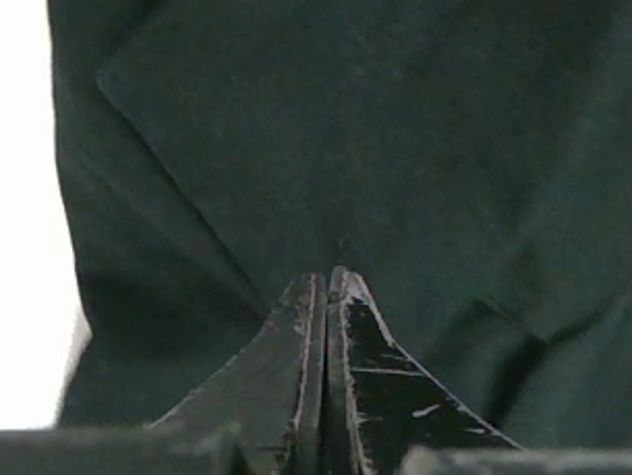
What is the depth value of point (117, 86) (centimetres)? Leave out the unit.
19.1
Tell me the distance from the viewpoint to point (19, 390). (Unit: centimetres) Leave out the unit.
21.9
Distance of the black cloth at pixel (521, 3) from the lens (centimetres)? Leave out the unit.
20.5
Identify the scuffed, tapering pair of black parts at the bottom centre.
They are the fingers of the gripper that the camera is mounted on.
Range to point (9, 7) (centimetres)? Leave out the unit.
19.0
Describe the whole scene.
A dark, greenish-black piece of fabric with folds and creases fills most of the view. The scuffed black jaws of a gripper point into the picture from the bottom, with their tips close together. A bright white area shows along the left side.
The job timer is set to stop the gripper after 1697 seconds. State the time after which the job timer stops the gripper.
The job timer stops the gripper after 1697 seconds.
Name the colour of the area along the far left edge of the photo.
Bright white.
